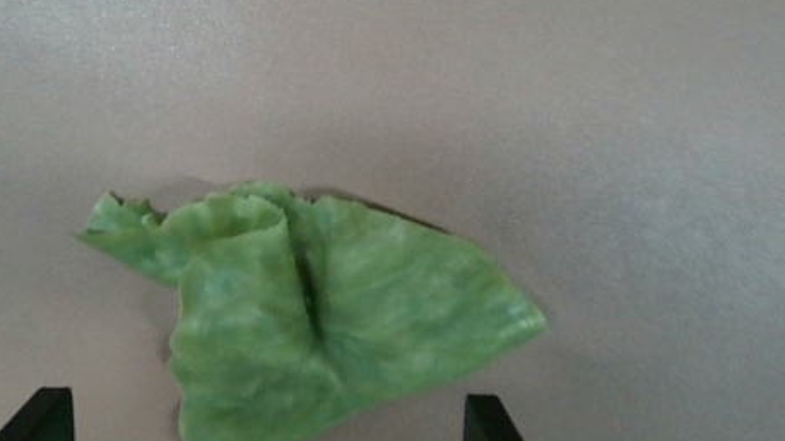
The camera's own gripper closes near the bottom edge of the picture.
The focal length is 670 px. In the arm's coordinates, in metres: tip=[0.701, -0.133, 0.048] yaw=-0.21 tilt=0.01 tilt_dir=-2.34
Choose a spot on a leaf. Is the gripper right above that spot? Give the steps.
Leaf: at (324, 322)
Where the gripper would land: (279, 362)
Offset right in the image: about 0.014 m
Offset up in the image: about 0.011 m
Image right, in the arm's axes = (cos(yaw), sin(yaw)) = (cos(-0.21), sin(-0.21)) = (0.978, -0.208)
Image up, in the arm's axes = (-sin(yaw), cos(yaw)) = (0.208, 0.978)
Move = offset right * image right + offset up * image up = 0.014 * (0.978, -0.208) + 0.011 * (0.208, 0.978) = (0.016, 0.008) m
Target = tip + move = (0.701, -0.133) + (0.016, 0.008) = (0.717, -0.125) m
Distance to move = sqrt(0.016^2 + 0.008^2) = 0.018 m
Lined up (within 0.02 m)? 0.018 < 0.02, so yes
